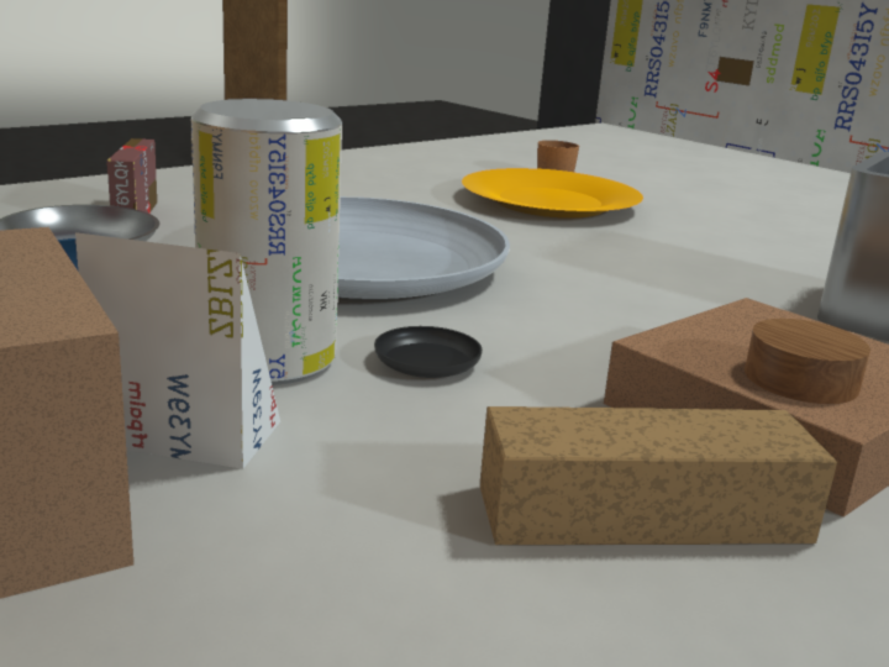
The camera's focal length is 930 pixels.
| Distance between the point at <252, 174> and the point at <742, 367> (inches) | 9.0 |
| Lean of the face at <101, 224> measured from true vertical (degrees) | 52 |
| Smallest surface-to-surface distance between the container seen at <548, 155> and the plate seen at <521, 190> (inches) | 0.5 |
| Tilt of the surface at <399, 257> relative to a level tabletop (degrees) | 0 |
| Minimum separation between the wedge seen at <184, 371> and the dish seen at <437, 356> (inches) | 2.7 |
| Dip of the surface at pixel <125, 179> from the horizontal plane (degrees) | 90 |
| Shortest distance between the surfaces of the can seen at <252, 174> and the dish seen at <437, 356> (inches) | 0.7 |
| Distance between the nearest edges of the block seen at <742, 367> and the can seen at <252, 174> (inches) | 5.2 |
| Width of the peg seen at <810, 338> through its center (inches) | 1.9 |
